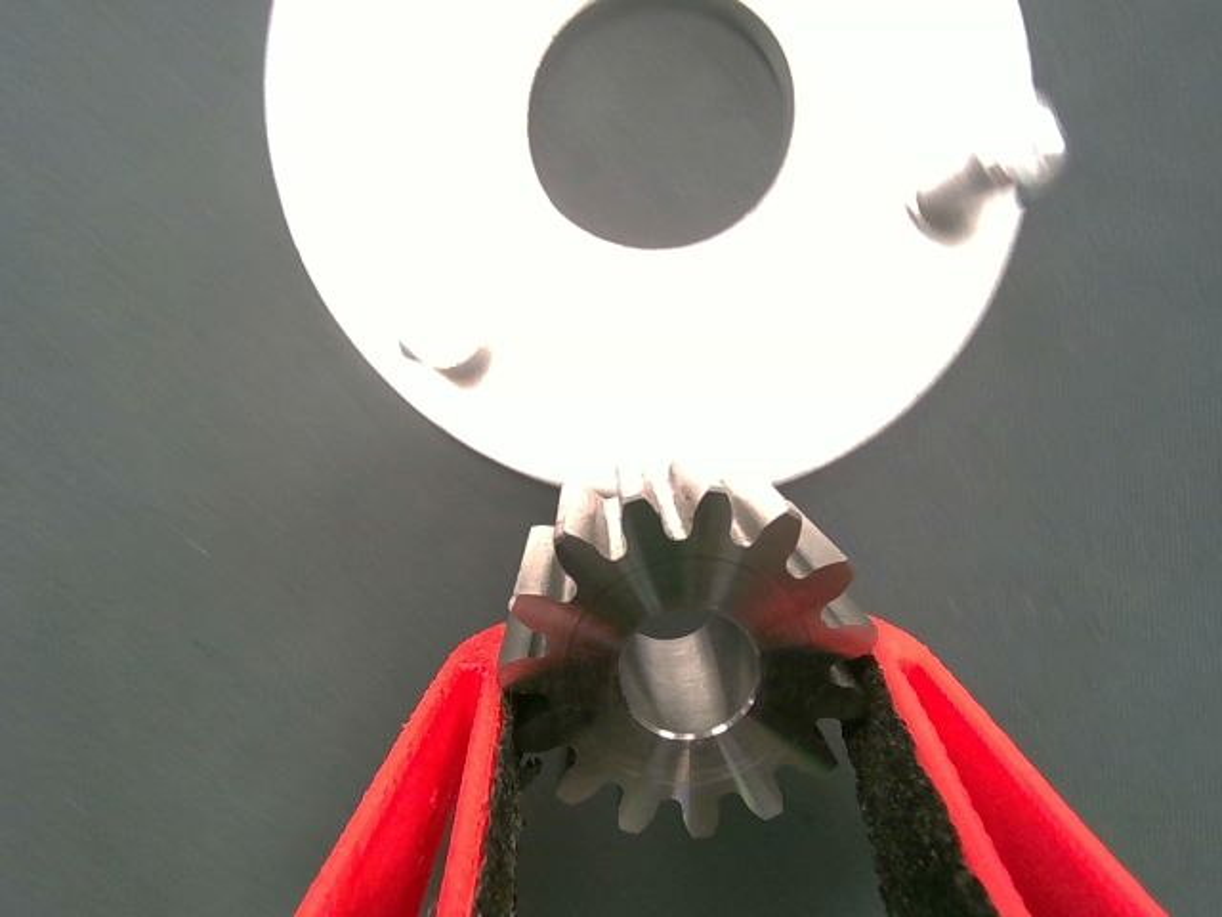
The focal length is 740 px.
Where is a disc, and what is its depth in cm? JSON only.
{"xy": [457, 249], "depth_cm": 13.4}
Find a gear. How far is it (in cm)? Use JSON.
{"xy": [682, 660], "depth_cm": 9.0}
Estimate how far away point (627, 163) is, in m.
0.139
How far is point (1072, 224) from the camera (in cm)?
14.3
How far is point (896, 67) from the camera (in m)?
0.135
